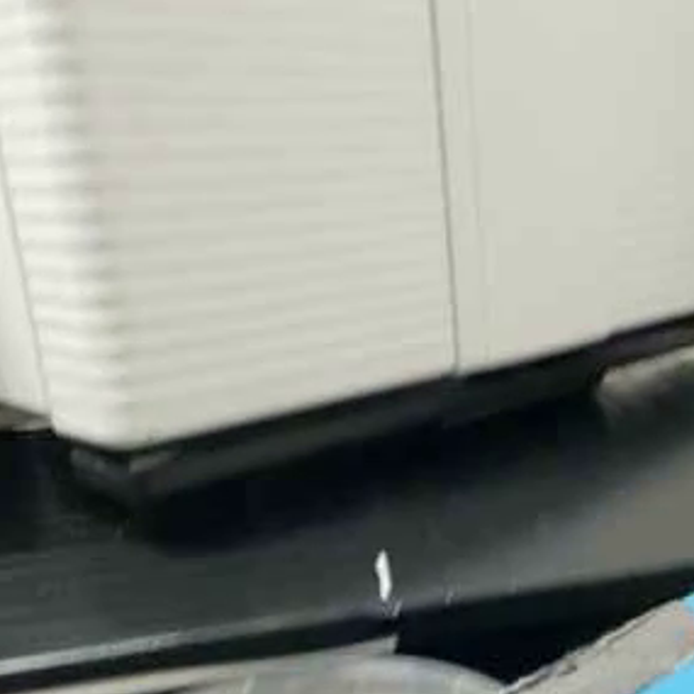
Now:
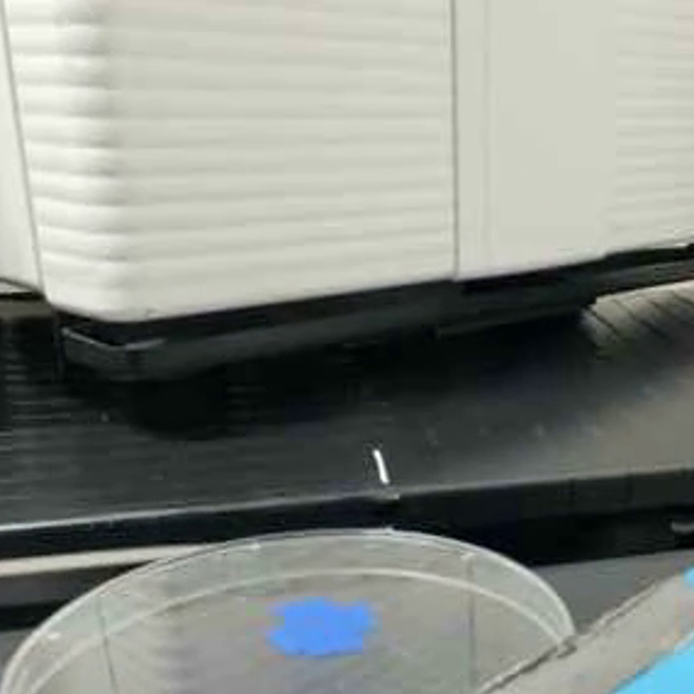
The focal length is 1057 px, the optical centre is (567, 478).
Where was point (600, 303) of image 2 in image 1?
[606, 377]
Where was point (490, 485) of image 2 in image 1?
[492, 592]
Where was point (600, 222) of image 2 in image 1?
[600, 303]
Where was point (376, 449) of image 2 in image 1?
[379, 558]
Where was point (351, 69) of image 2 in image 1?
[342, 183]
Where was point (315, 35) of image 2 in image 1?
[304, 154]
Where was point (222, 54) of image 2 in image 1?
[214, 182]
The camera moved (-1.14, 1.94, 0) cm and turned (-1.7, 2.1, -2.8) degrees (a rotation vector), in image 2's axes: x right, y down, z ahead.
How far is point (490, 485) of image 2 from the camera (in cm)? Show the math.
Same point in image 1: (492, 592)
Lens distortion: small
Without the rotation = (492, 592) rotated by (1.7, -2.1, 2.8) degrees = (448, 556)
Shift in y = 556 - 485 = 71 px
Pixels from centre = 556 - 478 = 78 px
Depth = (focal length * move down - pixels from centre * move ahead) / shift = (1057 * 1.94 - 78 * 0) / 71 = (2050.58 - 0) / 71 = 2050.58 / 71 = 28.9 cm
